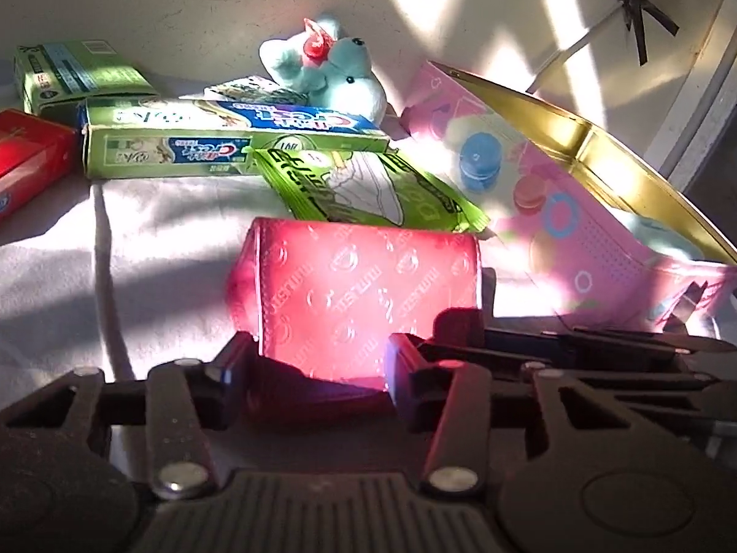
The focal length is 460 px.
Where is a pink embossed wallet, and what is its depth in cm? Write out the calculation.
Position in the image: (360, 285)
Endpoints: (345, 413), (358, 225)
Size in pixels = sqrt((358 - 345)**2 + (413 - 225)**2) = 188 px
Real size ~ 6.5 cm
Distance from the camera = focal length * real size / size in pixels = 460 * 6.5 / 188 = 15.9 cm
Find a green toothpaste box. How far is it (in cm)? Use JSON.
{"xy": [231, 137], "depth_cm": 24.6}
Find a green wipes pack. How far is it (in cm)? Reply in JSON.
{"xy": [366, 193], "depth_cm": 24.5}
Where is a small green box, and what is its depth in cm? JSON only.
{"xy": [78, 76], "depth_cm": 24.4}
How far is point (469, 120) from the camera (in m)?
0.340
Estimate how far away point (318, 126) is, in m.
0.282
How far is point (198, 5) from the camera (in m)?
0.336
